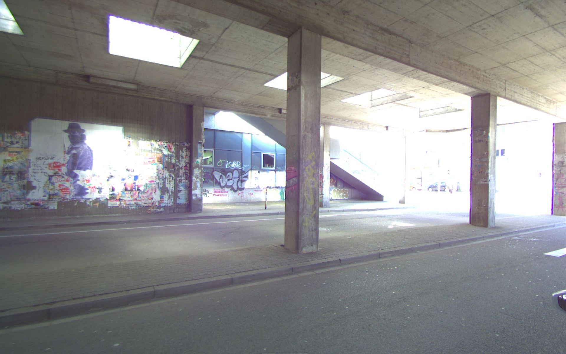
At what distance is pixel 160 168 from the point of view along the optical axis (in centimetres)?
1190

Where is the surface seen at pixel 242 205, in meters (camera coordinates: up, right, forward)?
(-1.32, -2.21, 15.06)

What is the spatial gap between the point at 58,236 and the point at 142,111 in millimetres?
5819

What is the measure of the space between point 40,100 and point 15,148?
5.61 feet

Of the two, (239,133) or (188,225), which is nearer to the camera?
(188,225)

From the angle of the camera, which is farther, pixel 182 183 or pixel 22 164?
pixel 182 183

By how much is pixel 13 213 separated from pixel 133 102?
209 inches

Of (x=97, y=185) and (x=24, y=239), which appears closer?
(x=24, y=239)

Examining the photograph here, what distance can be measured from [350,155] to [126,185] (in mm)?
13581

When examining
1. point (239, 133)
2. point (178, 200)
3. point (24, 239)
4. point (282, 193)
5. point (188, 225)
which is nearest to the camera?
point (282, 193)

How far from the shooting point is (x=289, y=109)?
5.52 m

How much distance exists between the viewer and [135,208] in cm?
1141

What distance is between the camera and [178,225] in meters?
9.04

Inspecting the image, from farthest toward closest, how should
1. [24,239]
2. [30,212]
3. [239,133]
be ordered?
1. [239,133]
2. [30,212]
3. [24,239]

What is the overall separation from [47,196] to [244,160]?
965 centimetres

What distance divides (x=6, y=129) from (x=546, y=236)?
54.1ft

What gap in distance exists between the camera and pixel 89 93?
10628mm

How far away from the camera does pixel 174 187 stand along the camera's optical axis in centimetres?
1218

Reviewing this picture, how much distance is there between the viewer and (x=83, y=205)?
10.6m

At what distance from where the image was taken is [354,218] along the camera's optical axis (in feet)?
36.5

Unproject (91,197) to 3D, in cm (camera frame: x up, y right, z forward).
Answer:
(-64, -714, 1069)

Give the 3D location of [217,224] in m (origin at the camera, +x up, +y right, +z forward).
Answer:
(-1.41, -2.14, 9.25)

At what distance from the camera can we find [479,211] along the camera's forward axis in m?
9.20
